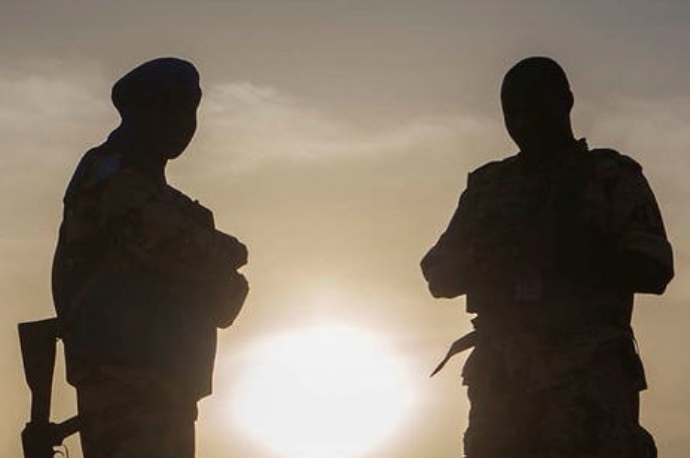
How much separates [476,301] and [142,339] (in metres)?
1.66

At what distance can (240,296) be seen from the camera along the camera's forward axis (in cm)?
816

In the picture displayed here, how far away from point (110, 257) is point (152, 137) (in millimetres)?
655

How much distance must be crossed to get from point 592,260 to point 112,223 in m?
2.37

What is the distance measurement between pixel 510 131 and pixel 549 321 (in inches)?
40.5

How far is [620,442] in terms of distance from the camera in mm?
7519

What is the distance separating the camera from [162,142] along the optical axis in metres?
8.16

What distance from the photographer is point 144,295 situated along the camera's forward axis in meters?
7.92

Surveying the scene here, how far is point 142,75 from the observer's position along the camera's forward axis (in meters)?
8.14

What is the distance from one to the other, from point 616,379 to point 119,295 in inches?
96.8

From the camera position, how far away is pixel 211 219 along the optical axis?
321 inches

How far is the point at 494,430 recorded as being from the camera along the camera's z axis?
7.73 meters

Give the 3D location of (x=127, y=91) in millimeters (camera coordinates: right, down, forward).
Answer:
(-1113, -703, 8162)

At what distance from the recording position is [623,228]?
7.59 meters

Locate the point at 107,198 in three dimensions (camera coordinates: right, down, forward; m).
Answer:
(-1.17, -0.15, 7.91)

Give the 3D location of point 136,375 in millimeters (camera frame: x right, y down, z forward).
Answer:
(-1021, 716, 7850)

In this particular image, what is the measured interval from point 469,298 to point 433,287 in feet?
0.61

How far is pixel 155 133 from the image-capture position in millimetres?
8138
